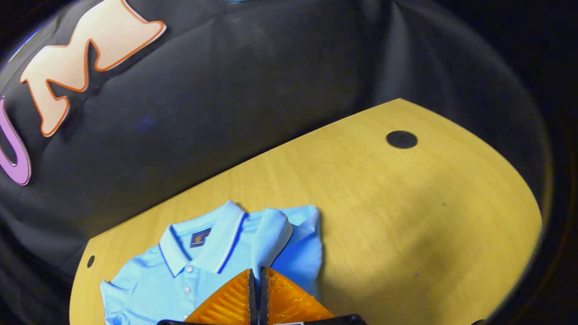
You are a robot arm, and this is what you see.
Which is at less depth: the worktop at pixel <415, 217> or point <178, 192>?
The worktop at pixel <415, 217>

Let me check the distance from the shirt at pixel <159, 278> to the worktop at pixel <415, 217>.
14.2 in

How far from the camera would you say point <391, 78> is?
16.5 in

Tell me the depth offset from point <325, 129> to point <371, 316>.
-10.8 in

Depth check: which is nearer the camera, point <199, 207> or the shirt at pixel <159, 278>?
The shirt at pixel <159, 278>

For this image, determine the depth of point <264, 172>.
13.2 in

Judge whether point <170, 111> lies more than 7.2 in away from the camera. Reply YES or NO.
YES

